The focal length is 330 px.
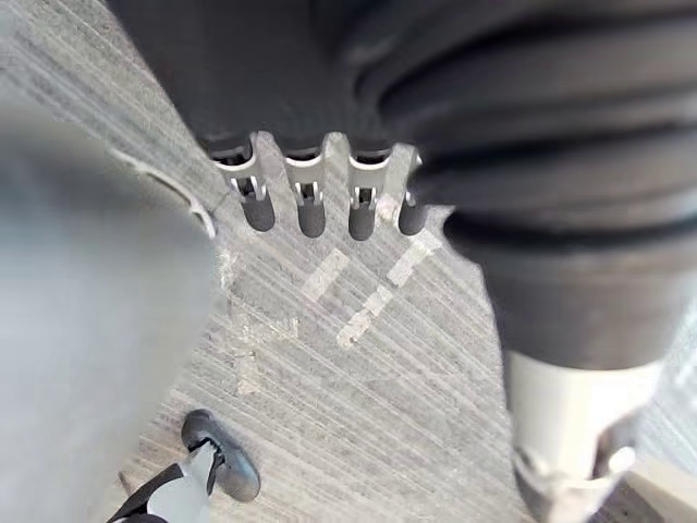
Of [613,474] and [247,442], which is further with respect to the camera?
[247,442]

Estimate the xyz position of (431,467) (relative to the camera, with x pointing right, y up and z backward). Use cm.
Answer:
(16.6, -46.5, -77.7)

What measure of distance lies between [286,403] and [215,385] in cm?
14.3

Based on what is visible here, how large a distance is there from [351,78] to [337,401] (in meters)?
0.701

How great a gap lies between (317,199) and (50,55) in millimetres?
629

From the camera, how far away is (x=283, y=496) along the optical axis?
2.244 feet

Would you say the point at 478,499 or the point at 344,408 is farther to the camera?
the point at 478,499

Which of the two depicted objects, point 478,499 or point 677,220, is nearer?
point 677,220

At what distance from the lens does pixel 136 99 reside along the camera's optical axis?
52.8cm

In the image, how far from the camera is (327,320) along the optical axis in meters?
0.664

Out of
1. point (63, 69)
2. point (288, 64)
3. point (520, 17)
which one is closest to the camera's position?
point (520, 17)

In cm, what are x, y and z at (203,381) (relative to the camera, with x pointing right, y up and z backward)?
(-29.5, -20.8, -61.3)

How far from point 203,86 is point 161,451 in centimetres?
73.8

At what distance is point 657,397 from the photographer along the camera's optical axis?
0.848 meters

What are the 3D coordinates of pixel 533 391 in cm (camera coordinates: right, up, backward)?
(3.3, -2.4, -6.4)

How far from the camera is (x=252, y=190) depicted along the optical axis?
15.1cm

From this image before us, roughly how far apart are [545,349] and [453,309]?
70.6 centimetres

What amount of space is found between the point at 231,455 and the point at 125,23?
2.290ft

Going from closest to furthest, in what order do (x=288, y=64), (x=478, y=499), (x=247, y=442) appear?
1. (x=288, y=64)
2. (x=247, y=442)
3. (x=478, y=499)

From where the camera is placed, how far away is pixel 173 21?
63 millimetres

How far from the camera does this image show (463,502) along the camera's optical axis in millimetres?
817

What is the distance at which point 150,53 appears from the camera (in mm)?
73

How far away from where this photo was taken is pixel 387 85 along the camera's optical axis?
6.4cm
